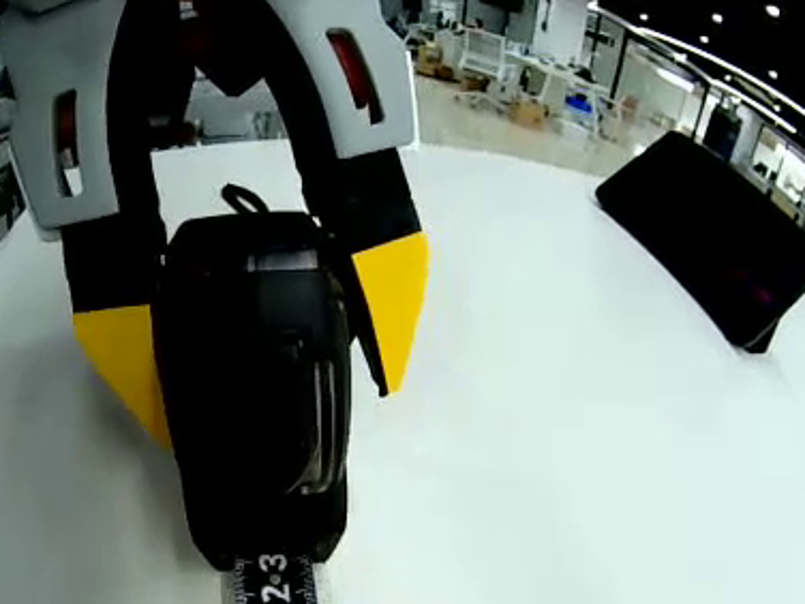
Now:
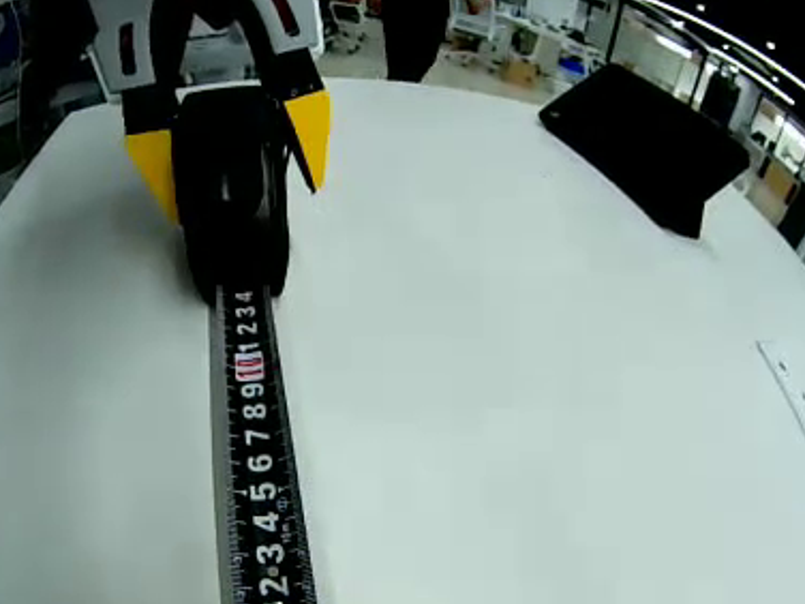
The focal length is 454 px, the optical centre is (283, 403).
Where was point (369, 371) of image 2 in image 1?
out of view
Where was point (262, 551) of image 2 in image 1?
moved
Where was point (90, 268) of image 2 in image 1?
[46, 475]
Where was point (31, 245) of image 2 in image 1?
out of view
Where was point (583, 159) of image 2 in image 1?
[650, 258]
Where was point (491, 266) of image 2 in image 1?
[583, 480]
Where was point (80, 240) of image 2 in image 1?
[34, 415]
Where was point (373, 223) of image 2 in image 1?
[436, 416]
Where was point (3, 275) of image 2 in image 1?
out of view
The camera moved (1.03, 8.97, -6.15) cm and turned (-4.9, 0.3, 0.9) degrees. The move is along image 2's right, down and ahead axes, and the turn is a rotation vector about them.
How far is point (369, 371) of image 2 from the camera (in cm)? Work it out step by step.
In image 1: out of view, so can't triangulate
Depth by eye ≈ 18.2 cm
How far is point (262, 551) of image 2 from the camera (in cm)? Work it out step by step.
In image 1: it moved, so can't triangulate
Depth by eye ≈ 13.0 cm
